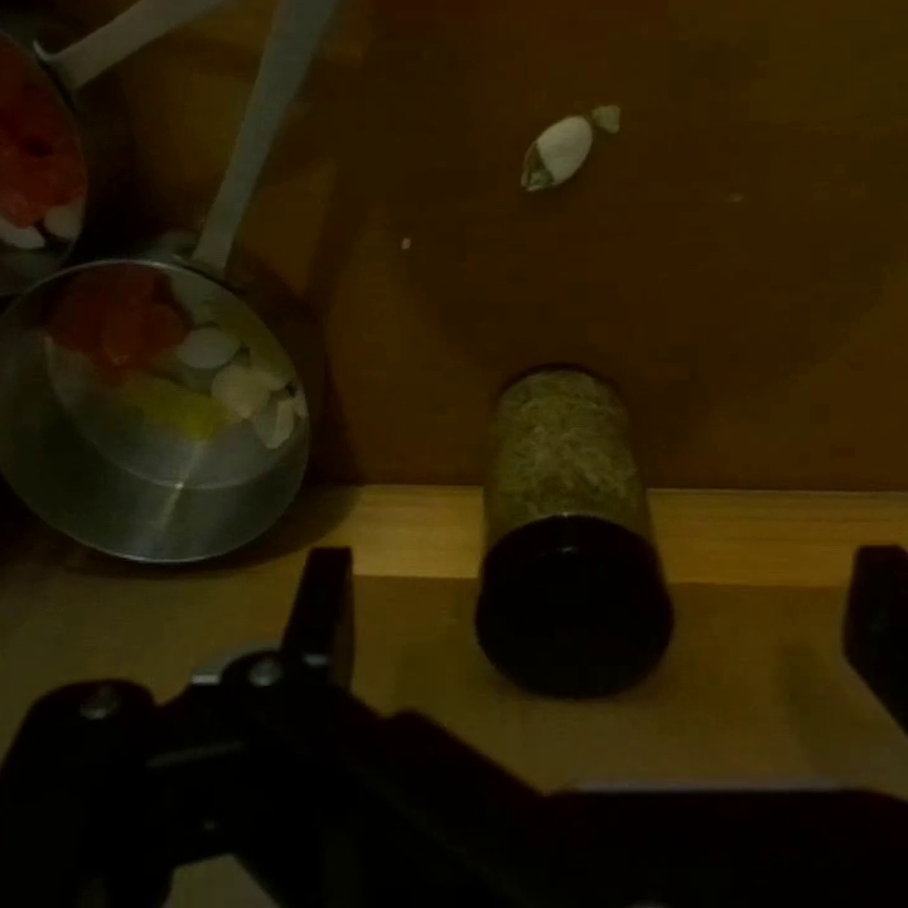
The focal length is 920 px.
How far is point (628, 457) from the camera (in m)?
0.258
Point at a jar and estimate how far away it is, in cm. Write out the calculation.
Pixel: (570, 520)
Edges: (484, 532), (651, 532)
Apparent size = 651 - 484 = 167 px
Physical size: about 4.1 cm
Depth = focal length * physical size / apparent size = 920 * 4.1 / 167 = 22.6 cm
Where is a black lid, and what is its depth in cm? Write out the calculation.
Pixel: (574, 611)
Edges: (481, 595), (673, 619)
Apparent size = sqrt((673 - 481)^2 + (619 - 595)^2) = 193 px
Physical size: about 4.7 cm
Depth = focal length * physical size / apparent size = 920 * 4.7 / 193 = 22.4 cm
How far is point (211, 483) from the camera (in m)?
0.285
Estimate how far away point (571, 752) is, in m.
0.224
